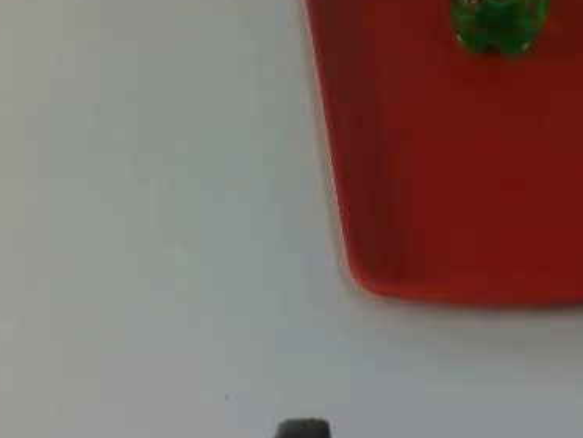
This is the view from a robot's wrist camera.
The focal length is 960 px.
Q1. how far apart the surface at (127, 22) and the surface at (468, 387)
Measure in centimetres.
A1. Approximately 33.7 centimetres.

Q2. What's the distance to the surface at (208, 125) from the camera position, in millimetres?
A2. Approximately 563 millimetres.

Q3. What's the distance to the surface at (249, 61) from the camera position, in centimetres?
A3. Approximately 59.6 centimetres.

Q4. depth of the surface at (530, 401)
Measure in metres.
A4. Approximately 0.432 metres.

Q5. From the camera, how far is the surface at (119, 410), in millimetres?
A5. Approximately 448 millimetres.

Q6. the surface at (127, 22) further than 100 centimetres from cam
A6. Nope.

